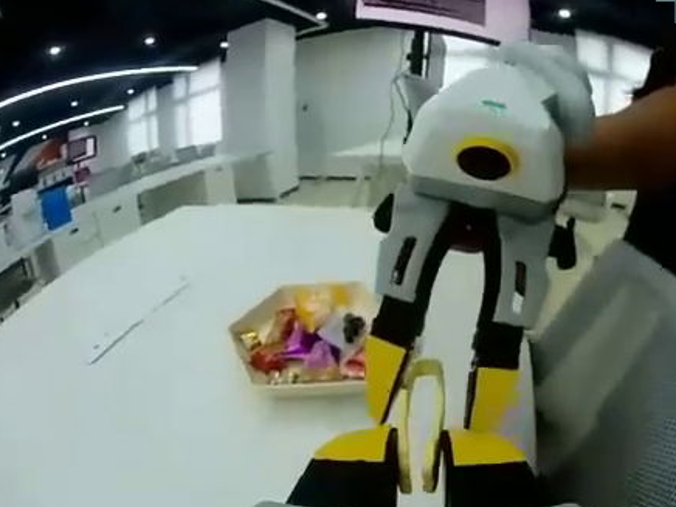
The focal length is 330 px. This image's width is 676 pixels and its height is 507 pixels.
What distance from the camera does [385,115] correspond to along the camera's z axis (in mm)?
4355

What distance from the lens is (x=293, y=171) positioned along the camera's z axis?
4716 millimetres

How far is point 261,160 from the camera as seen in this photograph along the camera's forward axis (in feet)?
13.860

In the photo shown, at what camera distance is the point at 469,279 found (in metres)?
0.497

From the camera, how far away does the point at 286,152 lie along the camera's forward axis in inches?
176.31

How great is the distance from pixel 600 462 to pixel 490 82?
0.285 meters

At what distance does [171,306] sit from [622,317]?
24.90 inches

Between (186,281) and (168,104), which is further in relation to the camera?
(168,104)

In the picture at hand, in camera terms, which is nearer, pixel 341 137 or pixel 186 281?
pixel 186 281

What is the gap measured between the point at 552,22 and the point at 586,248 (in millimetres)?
3420

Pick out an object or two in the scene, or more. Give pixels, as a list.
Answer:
- white table [143, 434]

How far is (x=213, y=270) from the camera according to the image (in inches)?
24.65

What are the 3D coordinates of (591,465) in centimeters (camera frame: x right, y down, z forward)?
(19.9, 17.4, 16.5)

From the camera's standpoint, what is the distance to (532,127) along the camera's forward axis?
0.103m

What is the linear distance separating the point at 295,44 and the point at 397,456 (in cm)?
559.5

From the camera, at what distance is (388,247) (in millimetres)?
173

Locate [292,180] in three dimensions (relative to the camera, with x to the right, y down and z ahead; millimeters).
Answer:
(-698, -1067, 4739)

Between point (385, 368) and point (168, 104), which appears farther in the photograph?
point (168, 104)
